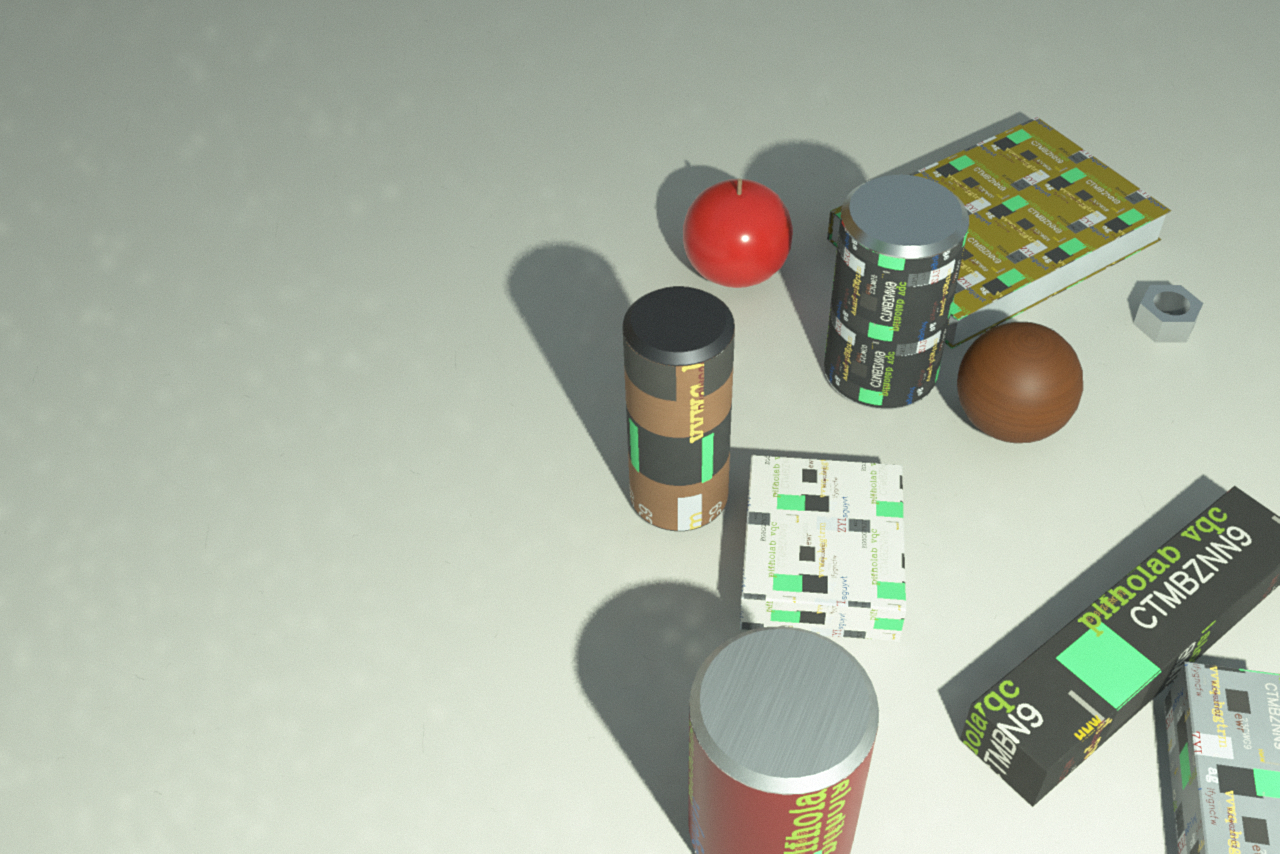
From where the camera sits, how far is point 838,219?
2.817ft

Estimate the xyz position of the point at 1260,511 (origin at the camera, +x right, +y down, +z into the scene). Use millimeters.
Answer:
(310, 42, 679)

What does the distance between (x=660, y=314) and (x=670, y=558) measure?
0.463 ft

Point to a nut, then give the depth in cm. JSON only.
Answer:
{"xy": [1170, 304], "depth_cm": 81.9}

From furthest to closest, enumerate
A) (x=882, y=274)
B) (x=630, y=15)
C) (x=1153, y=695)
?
(x=630, y=15)
(x=882, y=274)
(x=1153, y=695)

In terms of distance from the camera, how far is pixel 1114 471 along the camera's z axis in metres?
0.743

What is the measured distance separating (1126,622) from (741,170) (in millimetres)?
424

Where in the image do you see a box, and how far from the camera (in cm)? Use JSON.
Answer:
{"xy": [1126, 647], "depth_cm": 62.9}

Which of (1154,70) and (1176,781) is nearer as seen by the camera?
(1176,781)

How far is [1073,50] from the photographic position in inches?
39.85

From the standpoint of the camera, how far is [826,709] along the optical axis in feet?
1.726

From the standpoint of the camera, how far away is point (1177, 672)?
649 millimetres

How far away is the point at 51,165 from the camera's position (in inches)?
37.30

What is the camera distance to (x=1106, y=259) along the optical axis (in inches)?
33.36

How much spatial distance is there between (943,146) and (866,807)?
1.638ft

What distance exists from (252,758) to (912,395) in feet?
1.310

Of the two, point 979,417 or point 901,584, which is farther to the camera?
point 979,417

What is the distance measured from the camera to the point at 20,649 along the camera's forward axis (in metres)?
0.683

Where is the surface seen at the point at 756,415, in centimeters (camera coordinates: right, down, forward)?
(6.7, -0.7, 77.7)
